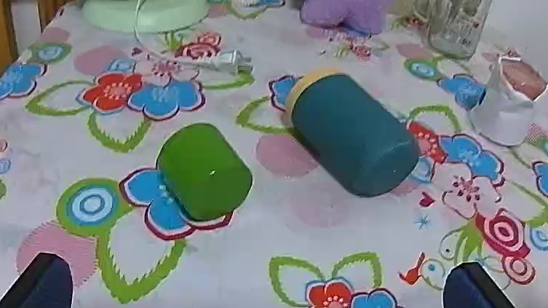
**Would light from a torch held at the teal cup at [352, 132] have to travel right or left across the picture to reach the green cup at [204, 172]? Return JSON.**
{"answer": "left"}

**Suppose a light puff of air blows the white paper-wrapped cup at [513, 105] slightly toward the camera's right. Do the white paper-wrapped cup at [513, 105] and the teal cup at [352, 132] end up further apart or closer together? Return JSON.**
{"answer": "further apart"}

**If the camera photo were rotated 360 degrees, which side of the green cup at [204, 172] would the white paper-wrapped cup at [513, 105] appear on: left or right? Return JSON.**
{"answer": "right"}

